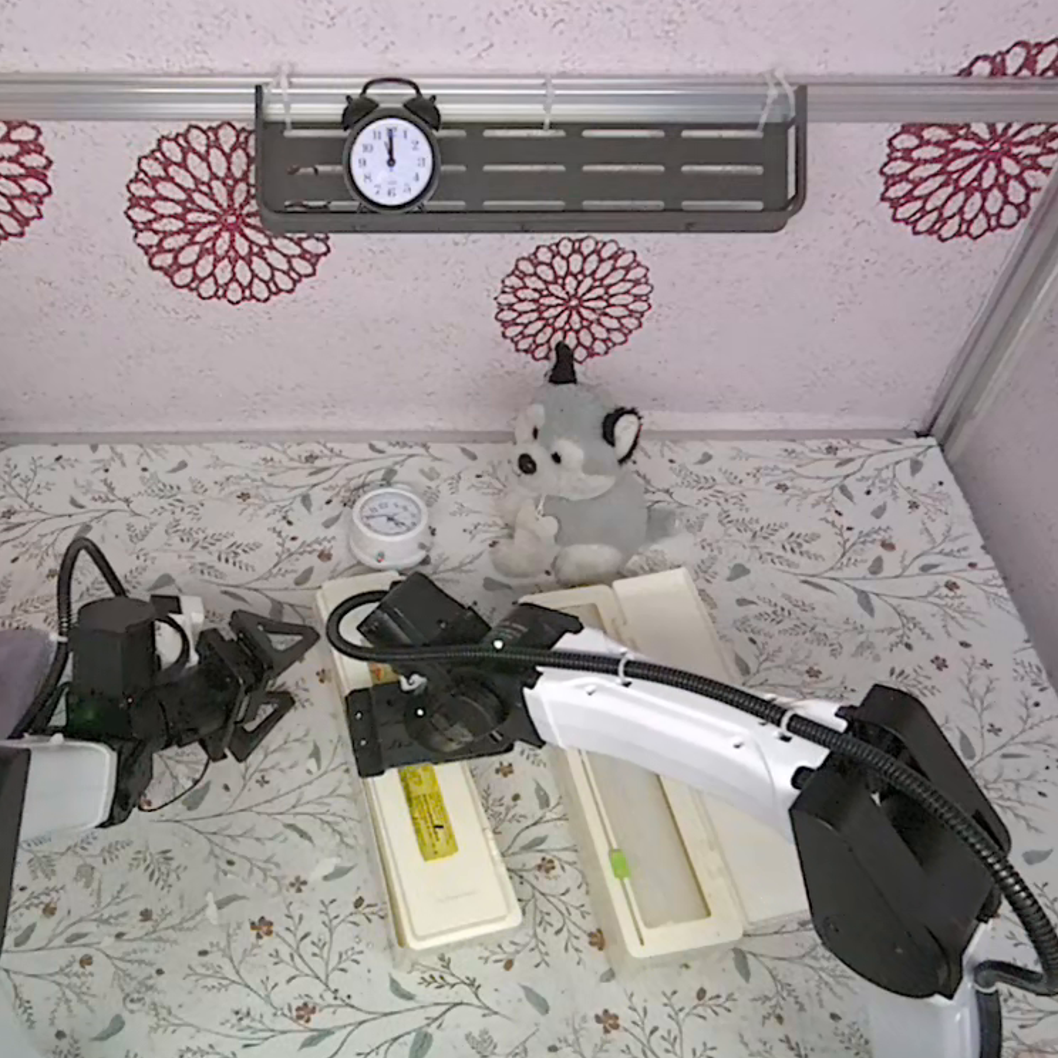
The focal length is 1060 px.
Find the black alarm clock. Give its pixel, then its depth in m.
(388, 145), 0.911 m
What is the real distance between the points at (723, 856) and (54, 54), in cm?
88.4
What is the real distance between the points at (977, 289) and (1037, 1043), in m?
0.74
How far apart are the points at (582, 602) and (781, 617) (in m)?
0.23
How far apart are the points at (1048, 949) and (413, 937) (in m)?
0.46
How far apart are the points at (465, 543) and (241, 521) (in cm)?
24.9
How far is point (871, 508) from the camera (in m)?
1.18
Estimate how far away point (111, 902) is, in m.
0.90
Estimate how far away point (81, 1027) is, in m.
0.83
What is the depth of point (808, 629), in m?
1.08
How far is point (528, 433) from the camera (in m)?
1.00
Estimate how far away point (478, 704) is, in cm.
65.4
